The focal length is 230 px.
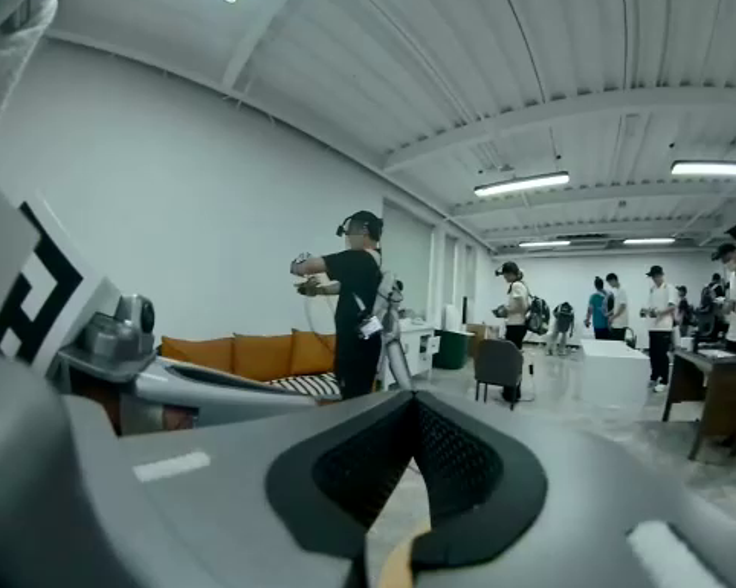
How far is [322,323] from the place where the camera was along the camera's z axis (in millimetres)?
2432

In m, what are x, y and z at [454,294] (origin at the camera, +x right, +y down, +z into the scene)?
(1.807, 0.012, 4.622)

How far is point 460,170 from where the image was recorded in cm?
262.1

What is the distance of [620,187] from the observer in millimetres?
1773

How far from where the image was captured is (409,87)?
1498 mm

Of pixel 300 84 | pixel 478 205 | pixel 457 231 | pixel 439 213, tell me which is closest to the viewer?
pixel 300 84

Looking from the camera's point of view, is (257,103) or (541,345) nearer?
(257,103)

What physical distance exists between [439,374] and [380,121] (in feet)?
10.91

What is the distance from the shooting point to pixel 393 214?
10.692ft

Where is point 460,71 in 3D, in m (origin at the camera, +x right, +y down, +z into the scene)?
(0.618, -1.709, 1.214)

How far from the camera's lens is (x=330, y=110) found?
190.4 centimetres

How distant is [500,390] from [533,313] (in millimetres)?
1092

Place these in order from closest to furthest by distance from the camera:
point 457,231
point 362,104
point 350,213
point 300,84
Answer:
point 300,84 < point 362,104 < point 350,213 < point 457,231

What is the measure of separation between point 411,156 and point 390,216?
103.0cm

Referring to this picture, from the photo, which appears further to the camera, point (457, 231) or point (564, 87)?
point (457, 231)

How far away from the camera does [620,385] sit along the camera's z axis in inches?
57.62

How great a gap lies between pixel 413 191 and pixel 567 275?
4027 millimetres

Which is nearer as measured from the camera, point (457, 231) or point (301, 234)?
point (301, 234)

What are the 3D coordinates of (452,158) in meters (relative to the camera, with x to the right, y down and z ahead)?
(0.978, -1.665, 2.400)

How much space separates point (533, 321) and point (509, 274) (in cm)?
59.8

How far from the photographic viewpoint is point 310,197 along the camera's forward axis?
7.378ft

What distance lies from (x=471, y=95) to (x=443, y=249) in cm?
283.2

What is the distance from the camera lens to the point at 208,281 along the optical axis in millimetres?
1701
